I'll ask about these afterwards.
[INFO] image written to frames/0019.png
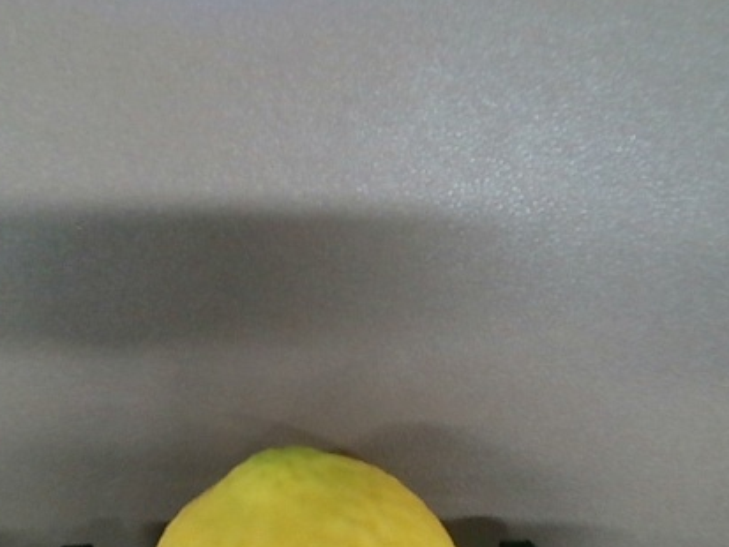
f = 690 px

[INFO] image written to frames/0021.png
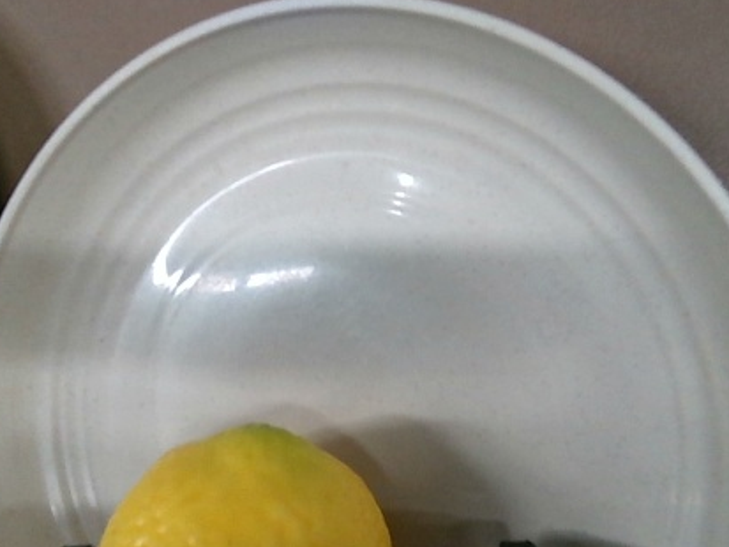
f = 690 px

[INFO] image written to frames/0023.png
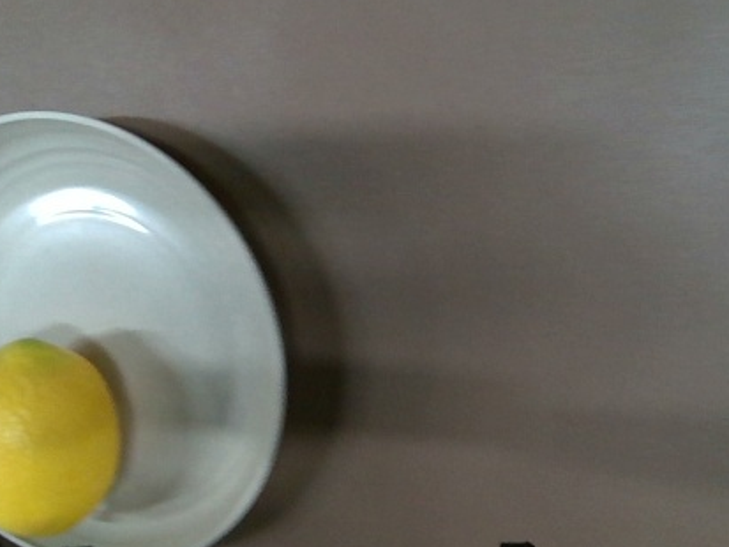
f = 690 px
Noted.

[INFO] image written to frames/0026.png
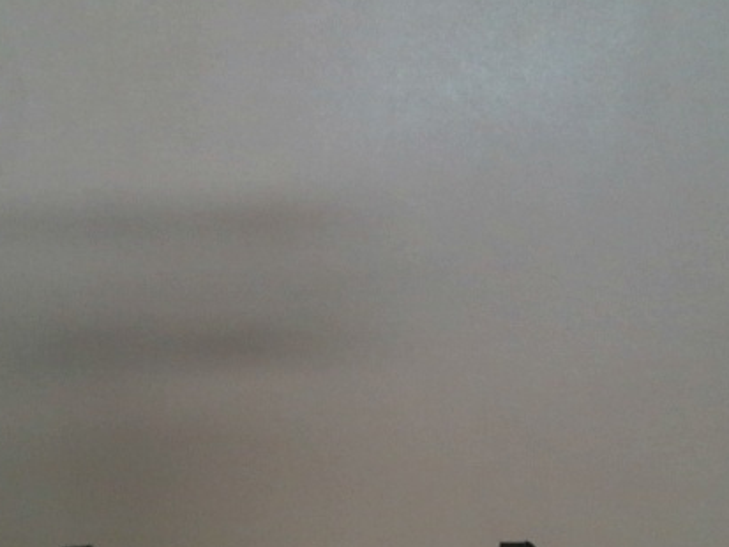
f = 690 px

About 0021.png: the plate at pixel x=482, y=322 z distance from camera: 15.5 cm
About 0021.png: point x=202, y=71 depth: 16.0 cm
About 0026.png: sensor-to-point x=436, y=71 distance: 53.9 cm
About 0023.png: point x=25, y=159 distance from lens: 27.9 cm
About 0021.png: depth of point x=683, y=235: 13.3 cm
